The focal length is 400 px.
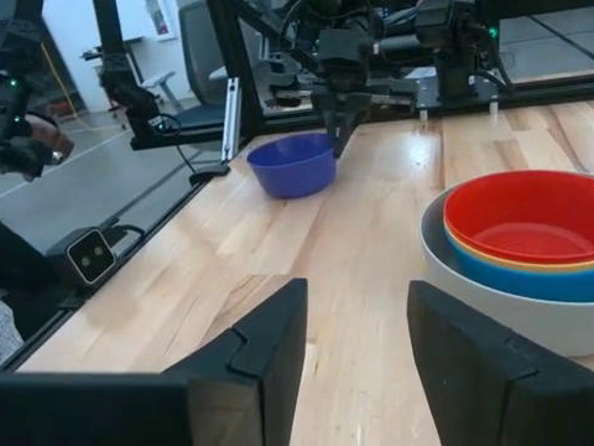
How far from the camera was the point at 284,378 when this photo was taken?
75 mm

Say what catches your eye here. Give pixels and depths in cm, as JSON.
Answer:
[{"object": "light blue bowl", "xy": [526, 279], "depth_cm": 21.8}, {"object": "yellow bowl", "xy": [559, 263], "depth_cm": 21.0}]

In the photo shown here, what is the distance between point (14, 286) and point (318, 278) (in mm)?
677

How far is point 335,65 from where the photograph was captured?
457 mm

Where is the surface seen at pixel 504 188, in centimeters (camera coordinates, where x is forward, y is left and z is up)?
(29.8, -16.0, 2.6)

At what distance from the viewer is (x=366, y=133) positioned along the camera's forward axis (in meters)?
0.632

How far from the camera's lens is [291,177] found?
47.3cm

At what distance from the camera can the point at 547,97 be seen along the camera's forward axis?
57.7cm

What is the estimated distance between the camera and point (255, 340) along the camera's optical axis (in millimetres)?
70

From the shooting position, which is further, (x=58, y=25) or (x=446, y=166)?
(x=58, y=25)

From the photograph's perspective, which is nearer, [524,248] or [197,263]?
[524,248]

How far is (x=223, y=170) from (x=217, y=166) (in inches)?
1.05

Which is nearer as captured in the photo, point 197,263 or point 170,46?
point 197,263

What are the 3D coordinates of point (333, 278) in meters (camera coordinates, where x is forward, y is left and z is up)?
(0.339, -0.032, -0.047)

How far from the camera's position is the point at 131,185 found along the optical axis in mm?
2810

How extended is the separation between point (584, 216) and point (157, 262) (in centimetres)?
38.6

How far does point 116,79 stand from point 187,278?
509 millimetres

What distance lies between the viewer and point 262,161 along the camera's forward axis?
0.549 meters
